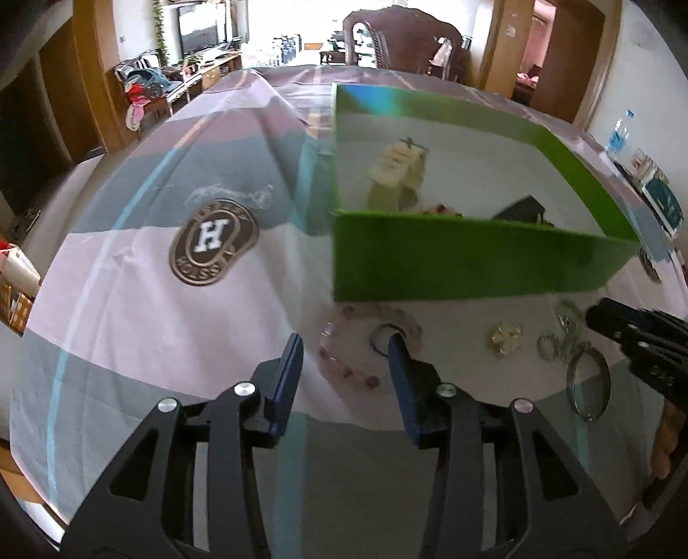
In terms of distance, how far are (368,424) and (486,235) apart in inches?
4.37

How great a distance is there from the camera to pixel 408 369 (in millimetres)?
91

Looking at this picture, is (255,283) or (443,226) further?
(255,283)

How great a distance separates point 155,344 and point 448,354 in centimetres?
18.7

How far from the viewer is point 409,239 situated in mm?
115

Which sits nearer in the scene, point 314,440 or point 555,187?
point 314,440

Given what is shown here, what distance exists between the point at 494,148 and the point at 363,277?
272mm

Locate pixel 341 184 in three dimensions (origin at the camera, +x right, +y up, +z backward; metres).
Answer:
(-0.003, 0.078, -0.224)

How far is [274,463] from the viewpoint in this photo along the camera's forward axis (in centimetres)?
10.6

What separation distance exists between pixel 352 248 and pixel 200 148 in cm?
28.1

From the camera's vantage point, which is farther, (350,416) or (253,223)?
(253,223)

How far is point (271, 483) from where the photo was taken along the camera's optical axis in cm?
9.9

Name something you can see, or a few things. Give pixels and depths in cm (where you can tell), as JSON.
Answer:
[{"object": "gold trinket", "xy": [505, 338], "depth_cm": 14.5}, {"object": "water bottle", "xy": [617, 130]}, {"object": "cream watch", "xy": [397, 171], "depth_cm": 15.2}, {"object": "pink bead bracelet", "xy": [366, 339]}, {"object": "green box", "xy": [473, 267], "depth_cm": 13.3}]

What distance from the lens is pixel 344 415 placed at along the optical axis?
4.85 inches

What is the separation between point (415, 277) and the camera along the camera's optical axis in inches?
5.54

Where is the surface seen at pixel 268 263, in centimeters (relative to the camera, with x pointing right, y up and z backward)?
(-5.1, 0.6, -17.4)

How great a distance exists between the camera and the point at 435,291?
6.09 inches

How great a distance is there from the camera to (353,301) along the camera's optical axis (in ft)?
0.527
